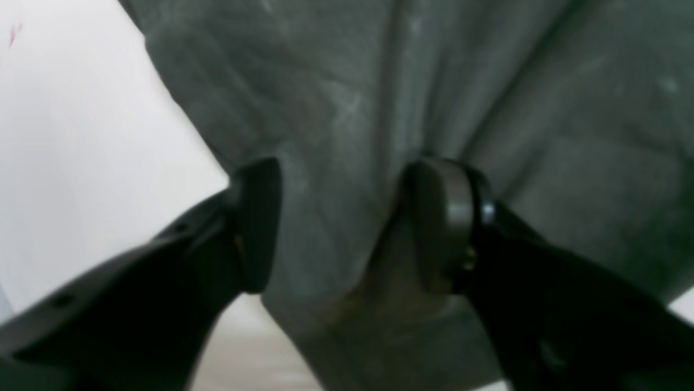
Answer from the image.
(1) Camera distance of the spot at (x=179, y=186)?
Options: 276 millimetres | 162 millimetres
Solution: 162 millimetres
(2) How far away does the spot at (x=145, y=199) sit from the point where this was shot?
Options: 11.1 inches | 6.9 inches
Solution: 6.9 inches
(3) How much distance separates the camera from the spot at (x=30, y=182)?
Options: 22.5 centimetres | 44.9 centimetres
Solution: 22.5 centimetres
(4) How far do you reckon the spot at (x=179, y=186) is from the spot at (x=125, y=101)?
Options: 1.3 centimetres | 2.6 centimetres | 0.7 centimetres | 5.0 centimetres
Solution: 5.0 centimetres
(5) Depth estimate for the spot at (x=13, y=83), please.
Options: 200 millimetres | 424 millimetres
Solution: 200 millimetres
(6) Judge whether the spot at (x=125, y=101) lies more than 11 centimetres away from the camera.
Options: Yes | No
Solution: Yes
